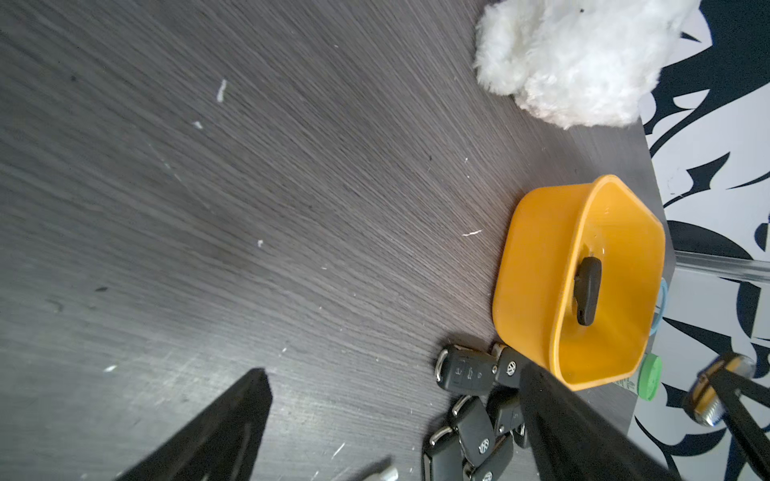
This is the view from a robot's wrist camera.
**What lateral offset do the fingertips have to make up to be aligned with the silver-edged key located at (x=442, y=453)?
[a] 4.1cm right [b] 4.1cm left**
a

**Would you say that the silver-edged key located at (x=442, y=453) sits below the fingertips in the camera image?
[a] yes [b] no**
a

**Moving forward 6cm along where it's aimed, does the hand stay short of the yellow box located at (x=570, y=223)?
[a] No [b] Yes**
b

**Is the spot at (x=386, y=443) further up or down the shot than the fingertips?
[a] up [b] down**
b

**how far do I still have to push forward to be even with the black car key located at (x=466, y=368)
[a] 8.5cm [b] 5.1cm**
a

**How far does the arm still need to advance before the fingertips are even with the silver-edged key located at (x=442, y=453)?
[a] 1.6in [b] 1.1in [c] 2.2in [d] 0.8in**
c

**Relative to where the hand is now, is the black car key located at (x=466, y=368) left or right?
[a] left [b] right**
b

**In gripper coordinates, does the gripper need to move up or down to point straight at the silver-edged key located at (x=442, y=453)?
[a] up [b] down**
b

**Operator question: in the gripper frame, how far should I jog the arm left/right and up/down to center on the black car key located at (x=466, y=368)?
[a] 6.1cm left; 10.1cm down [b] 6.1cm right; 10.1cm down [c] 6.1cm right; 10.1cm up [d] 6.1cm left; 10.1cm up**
b

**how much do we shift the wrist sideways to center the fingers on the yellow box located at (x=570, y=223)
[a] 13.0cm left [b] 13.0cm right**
b

